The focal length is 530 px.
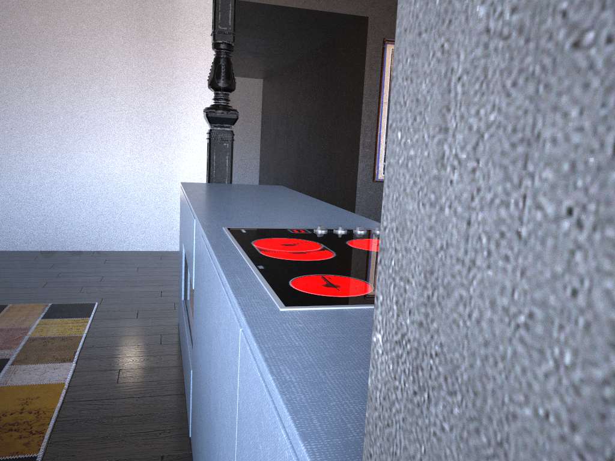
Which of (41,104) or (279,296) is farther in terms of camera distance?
(41,104)

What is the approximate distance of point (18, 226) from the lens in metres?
4.86

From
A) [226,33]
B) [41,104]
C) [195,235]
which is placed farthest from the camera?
[41,104]

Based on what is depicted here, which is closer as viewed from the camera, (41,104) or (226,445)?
(226,445)

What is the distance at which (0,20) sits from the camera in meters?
4.55

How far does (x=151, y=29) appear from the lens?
4.87m

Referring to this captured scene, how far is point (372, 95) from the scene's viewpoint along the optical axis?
5527mm

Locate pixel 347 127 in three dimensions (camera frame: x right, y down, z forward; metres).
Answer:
(0.45, -1.19, 5.96)

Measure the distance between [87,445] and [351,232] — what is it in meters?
1.22

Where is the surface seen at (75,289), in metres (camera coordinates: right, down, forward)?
(-1.64, 0.39, 3.78)

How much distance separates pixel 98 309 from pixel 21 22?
9.36ft

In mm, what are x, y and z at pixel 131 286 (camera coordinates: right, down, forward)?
(-1301, 385, 3932)

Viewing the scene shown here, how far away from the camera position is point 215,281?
1.11m

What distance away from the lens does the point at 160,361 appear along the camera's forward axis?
2623mm

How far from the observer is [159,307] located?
11.4ft

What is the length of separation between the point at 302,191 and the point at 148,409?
230 inches

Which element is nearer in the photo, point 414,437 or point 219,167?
point 414,437

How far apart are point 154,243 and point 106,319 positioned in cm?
208

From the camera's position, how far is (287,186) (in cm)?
870

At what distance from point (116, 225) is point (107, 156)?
0.65m

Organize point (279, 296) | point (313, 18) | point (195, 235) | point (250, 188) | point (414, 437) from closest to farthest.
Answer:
point (414, 437)
point (279, 296)
point (195, 235)
point (250, 188)
point (313, 18)

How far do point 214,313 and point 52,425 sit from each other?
128 centimetres

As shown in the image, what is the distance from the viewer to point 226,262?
108 cm
